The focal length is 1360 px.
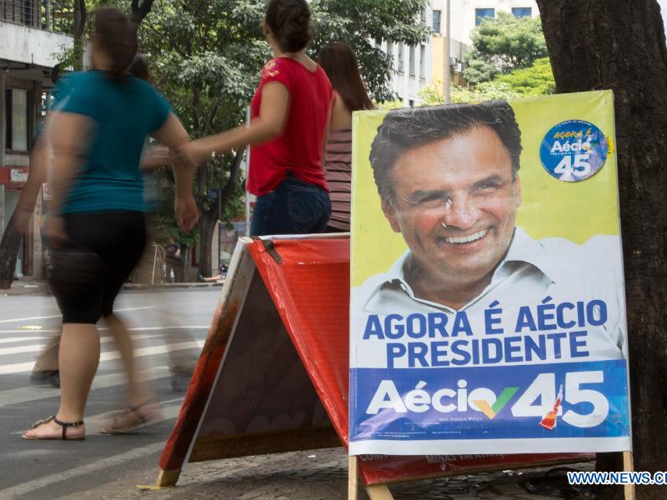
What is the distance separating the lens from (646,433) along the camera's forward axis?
4351 mm

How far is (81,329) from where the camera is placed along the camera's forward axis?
234 inches

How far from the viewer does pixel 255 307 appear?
15.9 feet

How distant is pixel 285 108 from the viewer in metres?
5.17

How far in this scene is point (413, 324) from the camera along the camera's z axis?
4100 millimetres

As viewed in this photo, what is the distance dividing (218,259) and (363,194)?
54170 millimetres

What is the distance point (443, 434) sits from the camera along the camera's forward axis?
4.06 m

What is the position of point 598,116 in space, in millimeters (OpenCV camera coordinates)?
(797, -403, 4096)

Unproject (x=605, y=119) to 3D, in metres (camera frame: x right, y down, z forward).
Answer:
(0.82, -0.39, 4.10)

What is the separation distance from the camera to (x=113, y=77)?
6.02 m

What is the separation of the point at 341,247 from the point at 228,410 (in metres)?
0.80

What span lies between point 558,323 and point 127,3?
33.9m

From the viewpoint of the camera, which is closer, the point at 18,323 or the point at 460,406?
the point at 460,406

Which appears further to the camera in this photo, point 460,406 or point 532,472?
point 532,472

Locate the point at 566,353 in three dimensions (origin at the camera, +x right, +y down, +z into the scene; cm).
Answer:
(69, 31, 402)

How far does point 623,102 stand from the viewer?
4417 millimetres

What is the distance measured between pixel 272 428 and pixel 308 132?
3.92 ft

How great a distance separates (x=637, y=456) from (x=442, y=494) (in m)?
0.72

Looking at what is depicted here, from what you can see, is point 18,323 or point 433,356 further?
point 18,323

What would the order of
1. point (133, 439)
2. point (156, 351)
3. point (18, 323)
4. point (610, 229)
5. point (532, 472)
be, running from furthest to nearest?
point (18, 323) > point (156, 351) > point (133, 439) > point (532, 472) > point (610, 229)

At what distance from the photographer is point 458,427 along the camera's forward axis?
405 centimetres

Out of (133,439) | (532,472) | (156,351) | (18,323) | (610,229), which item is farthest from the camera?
(18,323)

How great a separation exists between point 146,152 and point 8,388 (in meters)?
2.65
